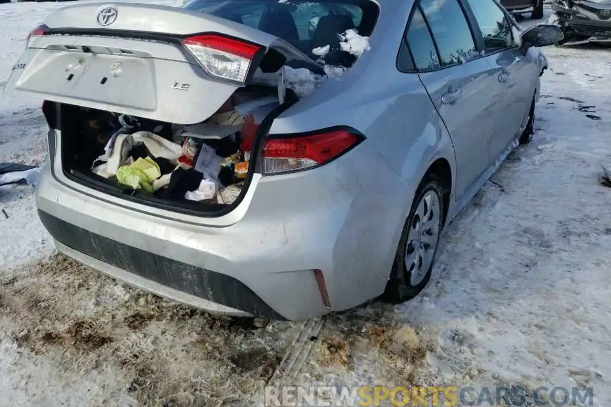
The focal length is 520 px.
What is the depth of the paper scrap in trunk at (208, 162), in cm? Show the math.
Endpoints: (204, 143), (220, 186)
True span ≈ 22.6 cm
Span in the image = sqrt((220 - 204)^2 + (186 - 143)^2) = 46 px
Depth = focal length * true span / span in the image = 520 * 22.6 / 46 = 255.5 cm
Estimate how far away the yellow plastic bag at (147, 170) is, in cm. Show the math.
Endpoints: (137, 158), (158, 178)
True span ≈ 14.6 cm
Span in the image = sqrt((158 - 137)^2 + (178 - 158)^2) = 29 px
Depth = focal length * true span / span in the image = 520 * 14.6 / 29 = 261.8 cm
